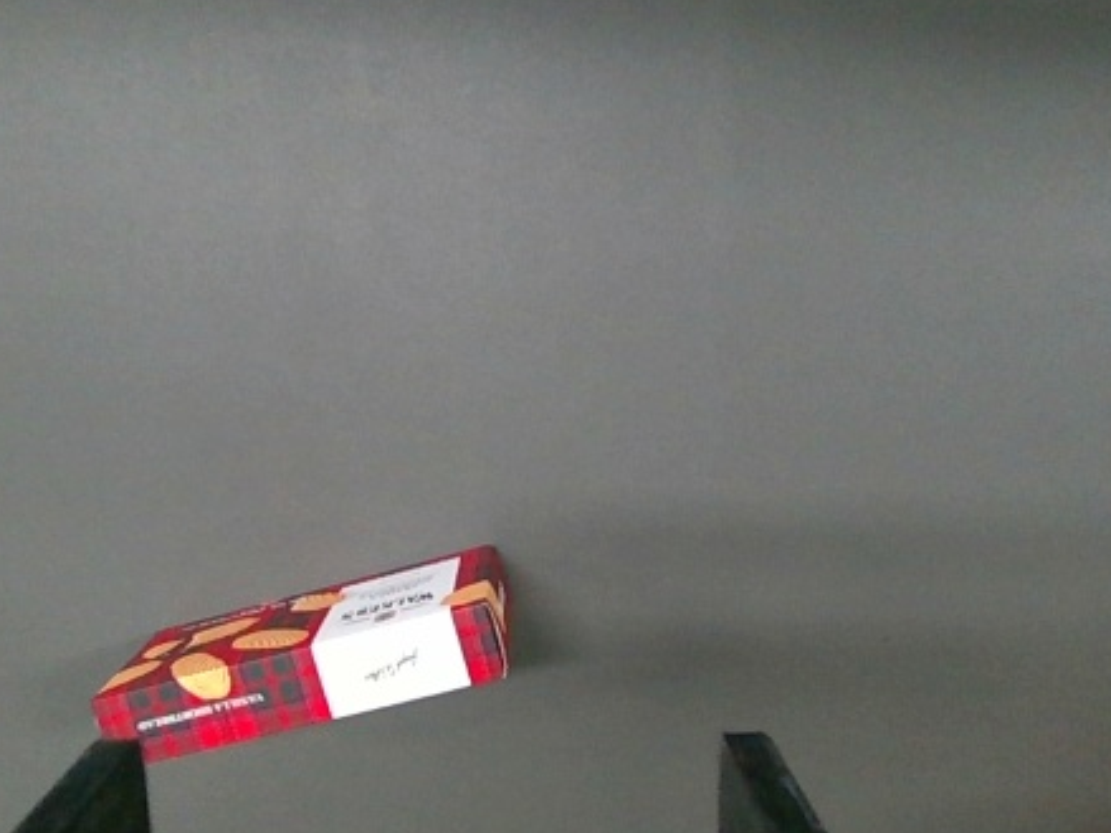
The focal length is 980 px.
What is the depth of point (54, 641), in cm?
58.1
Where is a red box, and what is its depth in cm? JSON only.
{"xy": [421, 629], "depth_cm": 45.7}
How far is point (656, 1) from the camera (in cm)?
51.5
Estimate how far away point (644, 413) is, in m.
0.552
